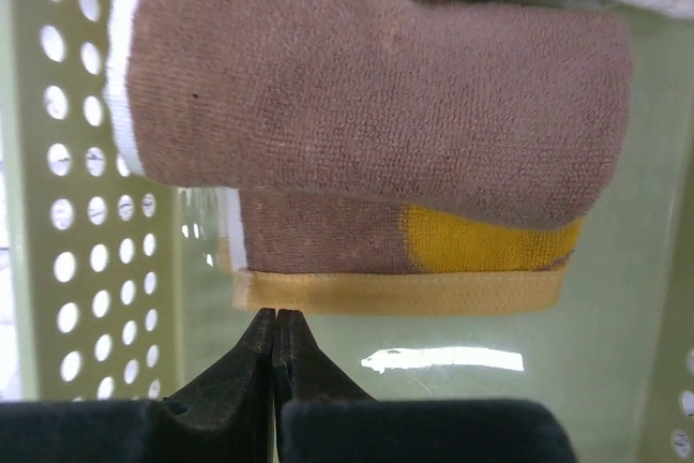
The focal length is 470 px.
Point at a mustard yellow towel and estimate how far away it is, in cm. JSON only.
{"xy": [325, 255], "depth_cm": 15.1}
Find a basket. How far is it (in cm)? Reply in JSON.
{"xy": [630, 357], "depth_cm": 17.4}
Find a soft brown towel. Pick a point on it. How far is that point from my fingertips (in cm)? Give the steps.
Where the fingertips would meet: pixel (279, 316), depth ≈ 14.9 cm
Soft brown towel: pixel (443, 106), depth ≈ 11.4 cm
Ahead = object depth - fingertip depth = 11.4 - 14.9 = -3.5 cm
Right of the fingertips ≈ 4.2 cm
Down from the fingertips ≈ -5.6 cm
Total distance = √(ahead² + right² + down²) = √((-3.5)² + 4.2² + (-5.6)²) = 7.8 cm
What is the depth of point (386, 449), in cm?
3.2
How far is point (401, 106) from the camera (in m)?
0.12
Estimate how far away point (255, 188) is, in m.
0.13
